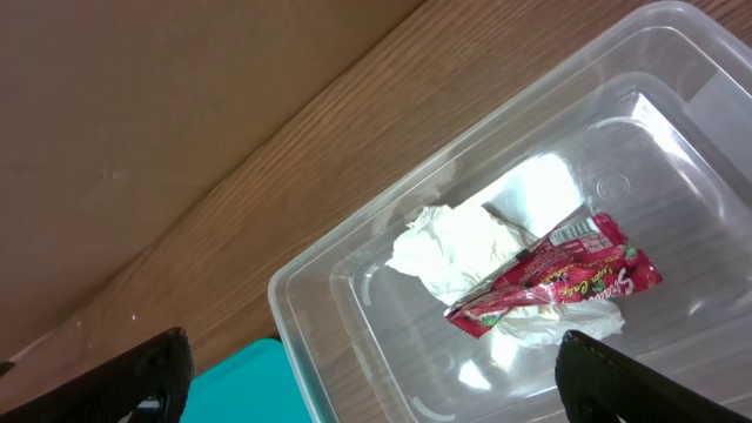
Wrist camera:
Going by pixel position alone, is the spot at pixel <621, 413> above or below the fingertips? below
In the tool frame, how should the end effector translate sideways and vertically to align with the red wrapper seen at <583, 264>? right by 0.138 meters and down by 0.066 meters
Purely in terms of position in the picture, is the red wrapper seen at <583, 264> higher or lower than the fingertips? higher
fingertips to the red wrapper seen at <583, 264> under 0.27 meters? yes
